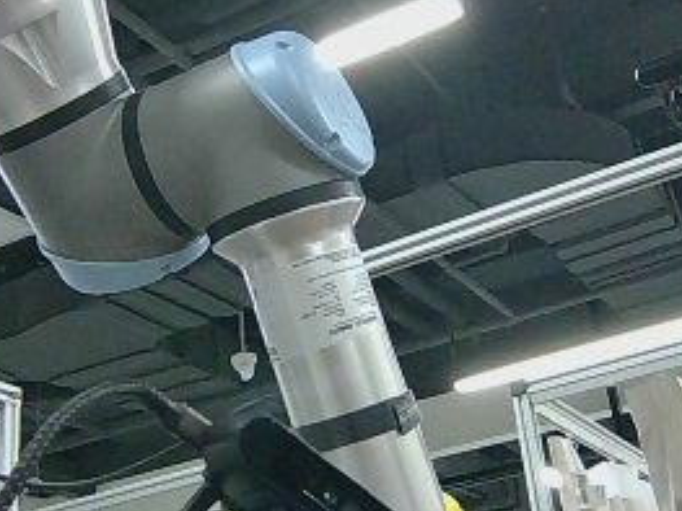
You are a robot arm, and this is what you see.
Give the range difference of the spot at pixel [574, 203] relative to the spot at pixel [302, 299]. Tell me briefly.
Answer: 70.5 cm farther.
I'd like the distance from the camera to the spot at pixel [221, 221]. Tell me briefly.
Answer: 82.4 cm from the camera.
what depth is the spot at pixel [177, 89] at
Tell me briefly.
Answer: Around 84.1 cm.
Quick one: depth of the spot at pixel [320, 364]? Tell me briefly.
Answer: 80.3 cm from the camera.
